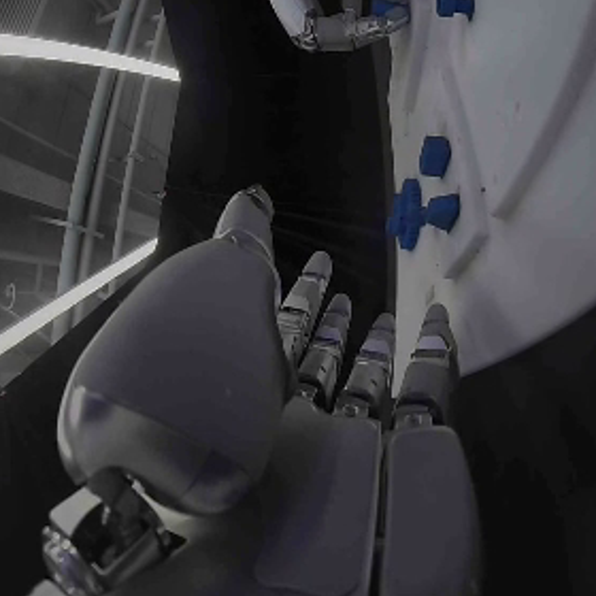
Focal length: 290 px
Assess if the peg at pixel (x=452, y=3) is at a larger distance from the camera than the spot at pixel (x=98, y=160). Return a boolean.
False
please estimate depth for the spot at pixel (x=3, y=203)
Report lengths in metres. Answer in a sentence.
It's 1.39 meters away.
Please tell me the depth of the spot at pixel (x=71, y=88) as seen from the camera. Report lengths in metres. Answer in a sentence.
It's 1.69 meters away.
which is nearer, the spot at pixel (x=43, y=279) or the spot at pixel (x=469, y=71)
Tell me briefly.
Should be the spot at pixel (x=469, y=71).
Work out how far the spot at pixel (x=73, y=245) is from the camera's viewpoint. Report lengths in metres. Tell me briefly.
About 1.74 meters.
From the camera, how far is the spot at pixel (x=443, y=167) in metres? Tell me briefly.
About 0.16 meters.
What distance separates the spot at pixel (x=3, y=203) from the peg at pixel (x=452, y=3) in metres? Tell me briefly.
Around 2.66 meters.
